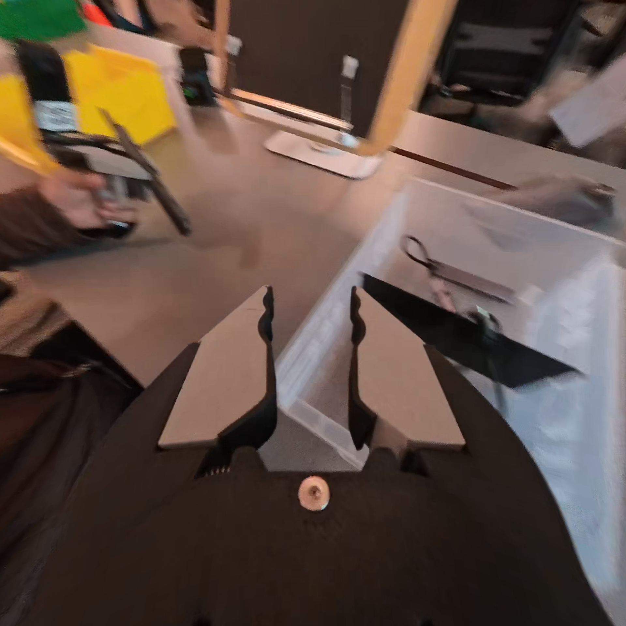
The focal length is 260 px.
depth to the black flat sheet near (x=450, y=335) (centimetres) ... 26.3
the spot at pixel (x=400, y=468) / the black flat sheet near (x=450, y=335) distance (centimetres) ... 22.9
distance camera to the looped lead near (x=470, y=281) (centimetres) ... 33.8
the spot at pixel (x=400, y=468) camera range (centimetres) ... 6.6
